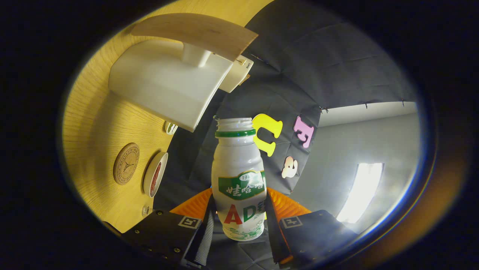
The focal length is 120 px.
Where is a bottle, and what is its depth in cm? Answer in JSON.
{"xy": [238, 179], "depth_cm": 9.5}
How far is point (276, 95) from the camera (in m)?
1.147
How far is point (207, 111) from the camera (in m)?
0.824
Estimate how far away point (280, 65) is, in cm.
101.2
